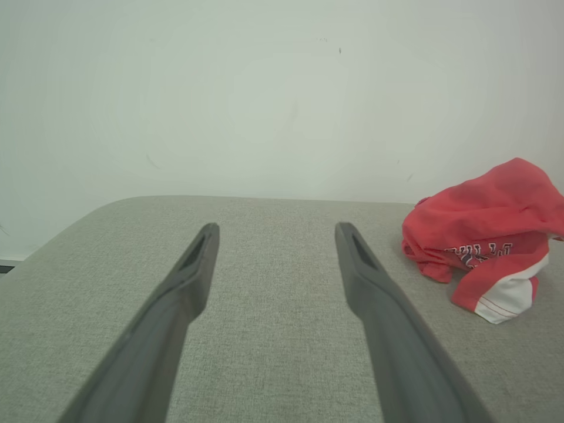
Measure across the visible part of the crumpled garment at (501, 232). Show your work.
True size ≈ 12.9 cm
Endpoints: (440, 282), (556, 189)
Size in the image = √((556 - 440)² + (282 - 189)²) = 149 px
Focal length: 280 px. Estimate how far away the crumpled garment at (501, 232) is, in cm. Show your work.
Distance from the camera = focal length × true size / size in the image = 280 × 12.9 / 149 = 24.2 cm
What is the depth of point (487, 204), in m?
0.259
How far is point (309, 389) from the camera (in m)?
0.203
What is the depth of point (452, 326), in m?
0.245
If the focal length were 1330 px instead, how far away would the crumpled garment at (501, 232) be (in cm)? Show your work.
Distance from the camera = focal length × true size / size in the image = 1330 × 12.9 / 149 = 115.1 cm
